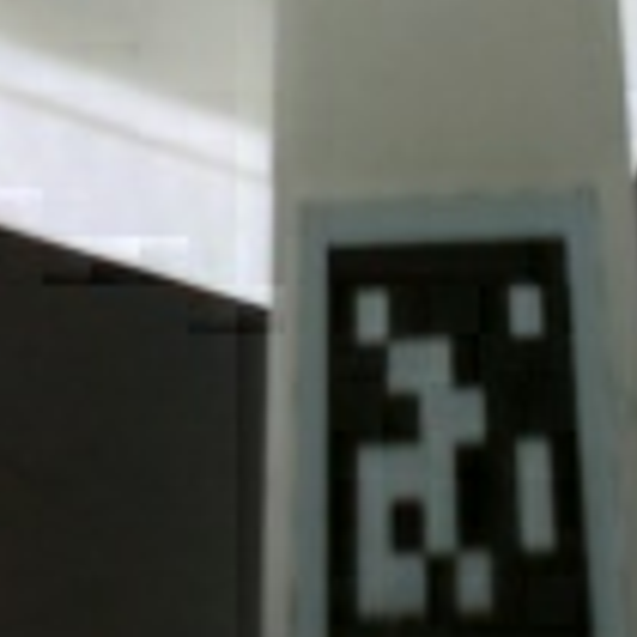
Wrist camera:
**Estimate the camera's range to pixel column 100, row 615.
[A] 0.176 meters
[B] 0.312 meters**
[B]

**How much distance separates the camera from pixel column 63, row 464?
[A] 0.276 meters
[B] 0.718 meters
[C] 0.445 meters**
[A]

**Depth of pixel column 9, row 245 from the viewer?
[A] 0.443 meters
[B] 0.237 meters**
[B]

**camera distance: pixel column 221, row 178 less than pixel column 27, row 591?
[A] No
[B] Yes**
[B]

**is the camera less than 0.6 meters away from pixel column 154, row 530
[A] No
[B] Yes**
[B]

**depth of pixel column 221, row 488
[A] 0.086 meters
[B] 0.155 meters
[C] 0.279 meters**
[C]

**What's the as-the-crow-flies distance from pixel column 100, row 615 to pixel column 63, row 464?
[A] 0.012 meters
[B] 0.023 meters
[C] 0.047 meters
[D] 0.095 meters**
[C]

